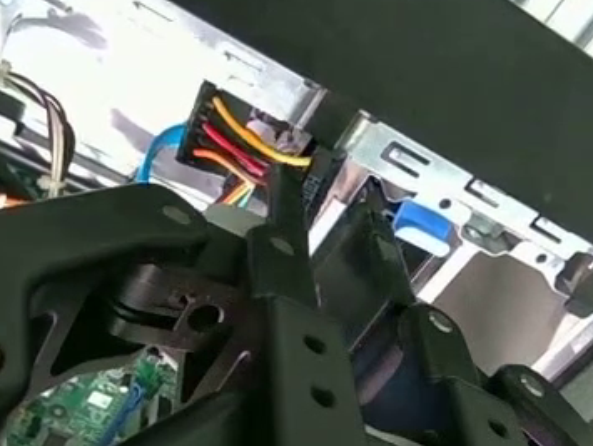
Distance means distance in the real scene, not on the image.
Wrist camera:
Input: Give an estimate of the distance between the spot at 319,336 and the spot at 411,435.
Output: Best guess: 2.8 cm.
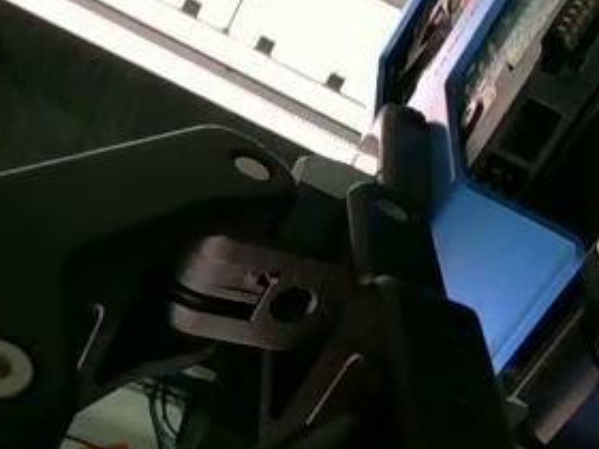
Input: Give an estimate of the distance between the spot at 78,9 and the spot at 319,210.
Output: Best guess: 35.5 cm.
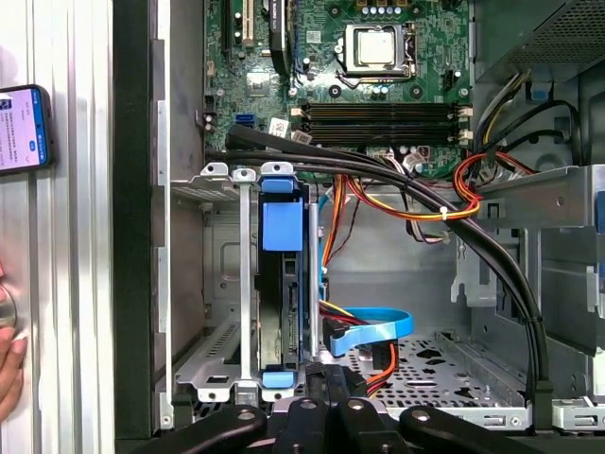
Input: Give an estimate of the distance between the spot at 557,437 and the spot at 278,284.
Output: Best guess: 16.3 cm.
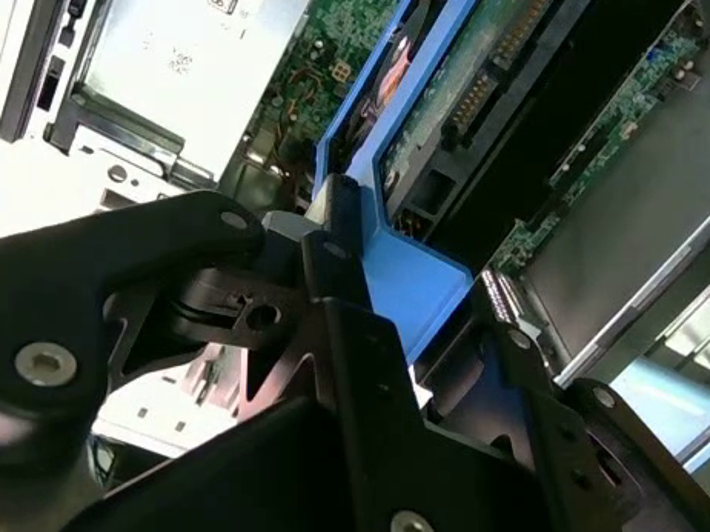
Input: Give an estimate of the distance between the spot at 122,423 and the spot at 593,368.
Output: Best guess: 45.8 cm.
